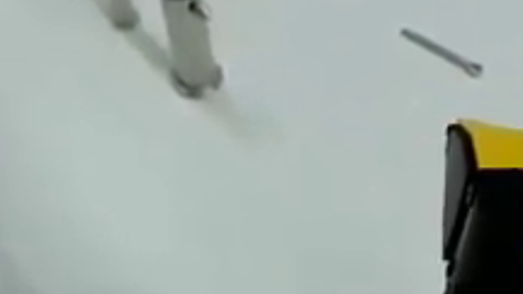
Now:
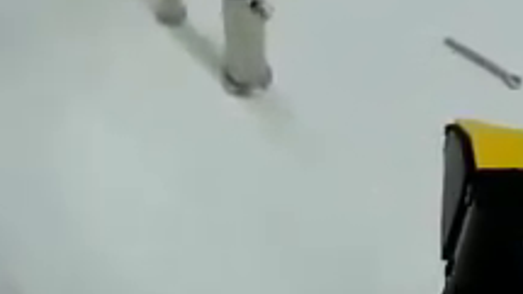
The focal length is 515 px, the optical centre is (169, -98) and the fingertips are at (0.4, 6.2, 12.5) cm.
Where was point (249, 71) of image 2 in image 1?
[198, 73]
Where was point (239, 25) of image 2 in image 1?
[181, 27]
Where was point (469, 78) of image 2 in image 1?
[429, 68]
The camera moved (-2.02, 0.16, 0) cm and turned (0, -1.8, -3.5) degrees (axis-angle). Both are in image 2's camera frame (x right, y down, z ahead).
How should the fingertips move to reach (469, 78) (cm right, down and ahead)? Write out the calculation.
Same point in image 1: (429, 68)
Lens distortion: too large to triangulate
Depth by eye: about 22.7 cm
Right of the camera: about 15.8 cm
Down from the camera: about 9.3 cm
From the fingertips = (right, down, depth) - fingertips = (15.8, 9.3, 22.7) - (0.4, 6.2, 12.5) = (15.4, 3.1, 10.2) cm
Is that point where the fingertips would close? no
